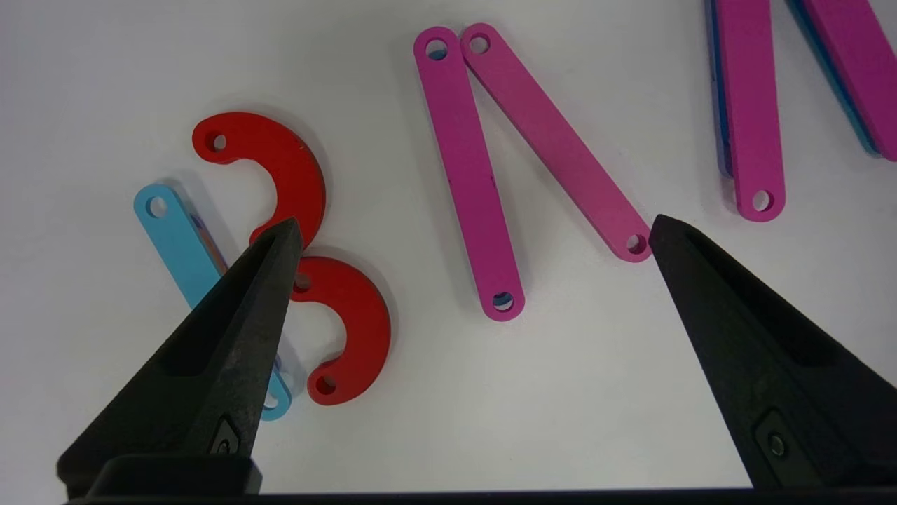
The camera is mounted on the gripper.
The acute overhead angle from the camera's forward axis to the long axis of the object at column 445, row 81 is 17 deg.
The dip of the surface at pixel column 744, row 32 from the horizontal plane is 3 deg.
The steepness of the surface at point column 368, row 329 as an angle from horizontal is 1 deg.
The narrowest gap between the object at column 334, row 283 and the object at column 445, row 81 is 4.2 centimeters.
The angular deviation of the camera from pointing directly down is 8 deg.
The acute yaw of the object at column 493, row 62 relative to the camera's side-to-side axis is 51 deg.
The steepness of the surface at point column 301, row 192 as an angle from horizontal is 1 deg.
